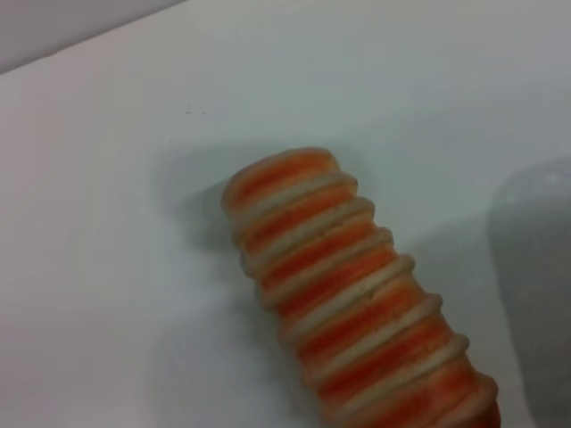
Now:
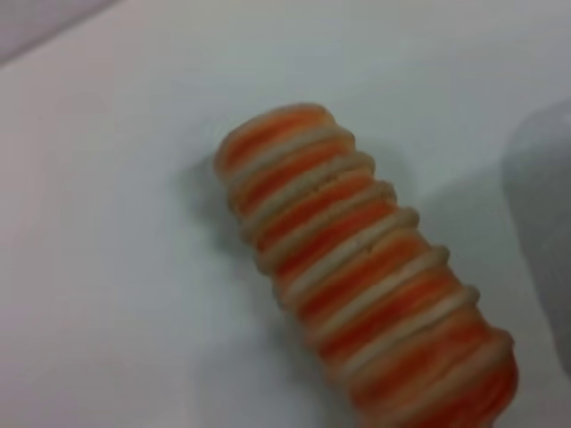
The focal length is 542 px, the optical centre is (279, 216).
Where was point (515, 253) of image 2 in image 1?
[493, 299]
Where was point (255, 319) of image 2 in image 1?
[247, 346]
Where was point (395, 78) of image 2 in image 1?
[392, 125]
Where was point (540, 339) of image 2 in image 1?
[511, 382]
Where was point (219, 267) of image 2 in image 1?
[215, 294]
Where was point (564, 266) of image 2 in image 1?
[538, 314]
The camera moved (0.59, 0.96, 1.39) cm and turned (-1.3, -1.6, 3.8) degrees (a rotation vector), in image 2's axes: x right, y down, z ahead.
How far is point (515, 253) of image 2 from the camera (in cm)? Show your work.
Match in image 1: (493, 299)
Lens distortion: small
Without the rotation = (493, 299) rotated by (1.3, 1.6, -3.8) degrees = (515, 272)
Shift in y = 272 - 253 = 19 px
Pixels from centre = 272 - 216 = 56 px
Depth = (focal length * move down - pixels from centre * move ahead) / shift = (542 * 0.96 - 56 * 1.39) / 19 = (520.32 - 77.84) / 19 = 442.48 / 19 = 23.3 cm
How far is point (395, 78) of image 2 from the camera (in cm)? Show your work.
Match in image 1: (392, 125)
Lens distortion: small
Without the rotation = (392, 125) rotated by (1.3, 1.6, -3.8) degrees = (402, 104)
Shift in y = 104 - 78 = 26 px
Pixels from centre = 104 - 216 = -112 px
Depth = (focal length * move down - pixels from centre * move ahead) / shift = (542 * 0.96 - (-112) * 1.39) / 26 = (520.32 - (-155.68)) / 26 = 676 / 26 = 26.0 cm
